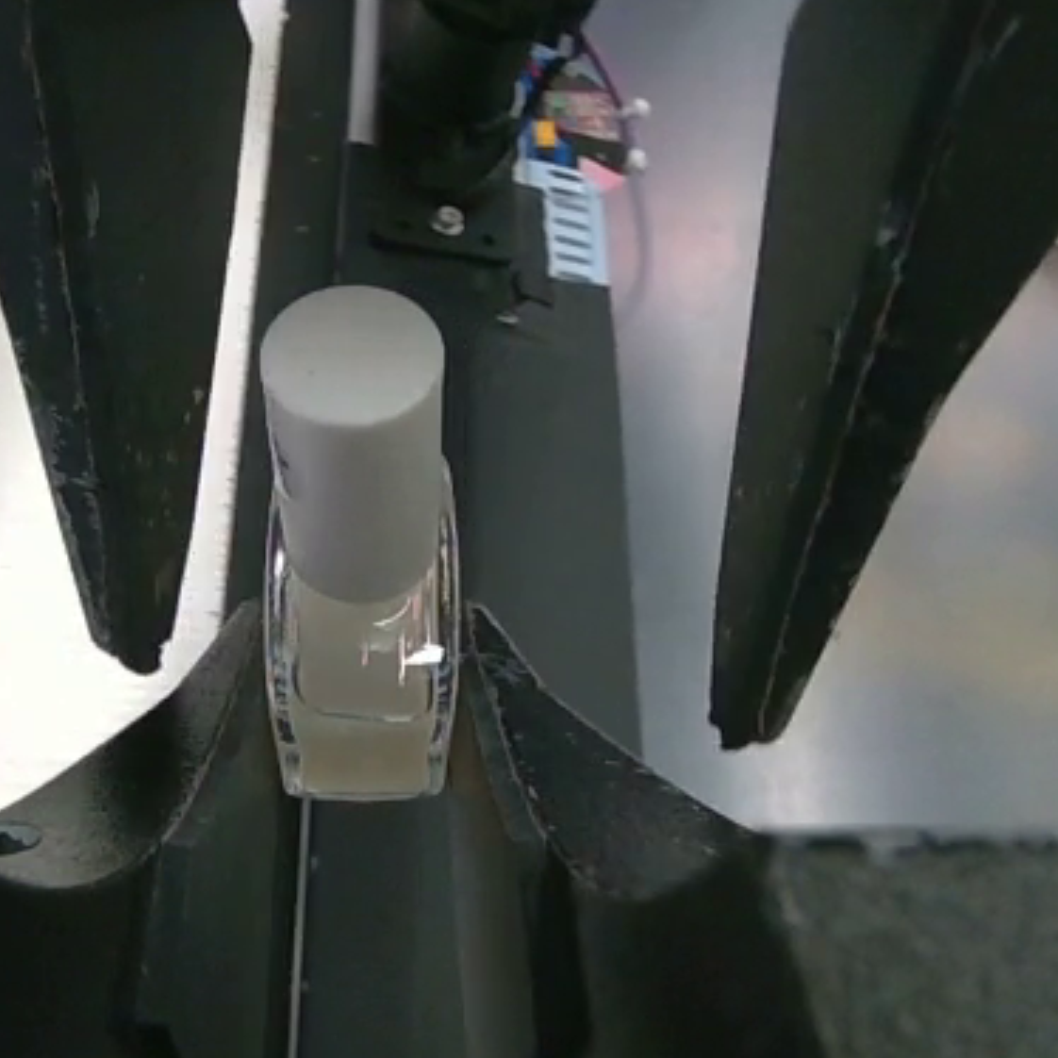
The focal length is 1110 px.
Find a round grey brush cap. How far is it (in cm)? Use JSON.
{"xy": [352, 357], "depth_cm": 9.6}
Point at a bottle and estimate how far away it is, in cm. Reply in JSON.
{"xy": [363, 603], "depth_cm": 11.3}
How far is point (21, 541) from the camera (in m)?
0.413
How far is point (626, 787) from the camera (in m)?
0.088
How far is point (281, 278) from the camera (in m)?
0.493
